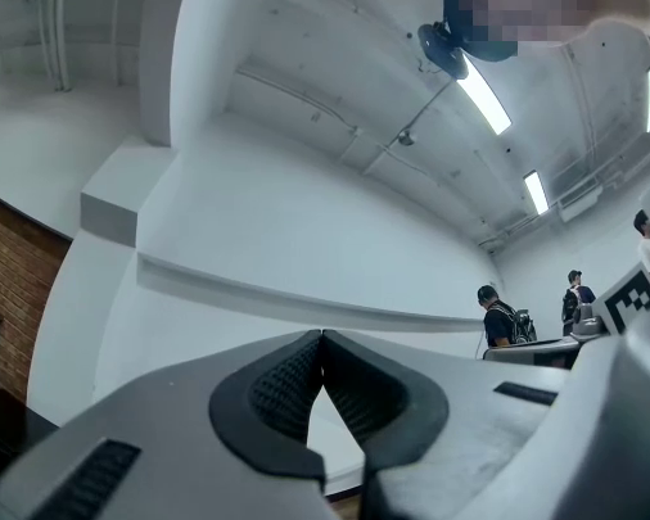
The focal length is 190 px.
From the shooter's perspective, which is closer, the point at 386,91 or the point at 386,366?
the point at 386,366

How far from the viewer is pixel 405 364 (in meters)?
0.07

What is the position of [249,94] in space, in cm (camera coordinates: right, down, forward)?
(-72.2, -156.3, 138.2)

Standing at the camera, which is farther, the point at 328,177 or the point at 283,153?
the point at 328,177

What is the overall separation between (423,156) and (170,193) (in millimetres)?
2694

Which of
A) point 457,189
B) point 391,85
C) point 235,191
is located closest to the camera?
point 235,191

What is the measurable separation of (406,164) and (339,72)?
1263mm

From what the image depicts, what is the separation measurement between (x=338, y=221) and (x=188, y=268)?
1194mm

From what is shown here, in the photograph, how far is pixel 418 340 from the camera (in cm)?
179.1

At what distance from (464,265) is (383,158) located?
2.08 metres

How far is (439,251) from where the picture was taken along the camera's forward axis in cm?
241.5

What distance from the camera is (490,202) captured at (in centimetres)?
271.2

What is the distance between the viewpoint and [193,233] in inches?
39.95

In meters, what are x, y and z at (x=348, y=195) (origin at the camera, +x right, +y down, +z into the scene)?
(0.242, -0.645, 1.873)

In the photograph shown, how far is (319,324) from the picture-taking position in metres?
1.38

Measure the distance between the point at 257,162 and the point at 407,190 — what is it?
196.7 cm

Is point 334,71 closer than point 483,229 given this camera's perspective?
Yes

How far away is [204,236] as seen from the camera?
1046 millimetres

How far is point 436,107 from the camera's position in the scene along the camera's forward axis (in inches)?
60.38

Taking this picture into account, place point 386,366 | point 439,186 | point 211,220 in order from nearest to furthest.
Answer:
1. point 386,366
2. point 211,220
3. point 439,186

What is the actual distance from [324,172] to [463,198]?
7.726 feet

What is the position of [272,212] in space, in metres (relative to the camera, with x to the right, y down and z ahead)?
(-0.380, -0.343, 1.354)

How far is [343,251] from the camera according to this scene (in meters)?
1.55
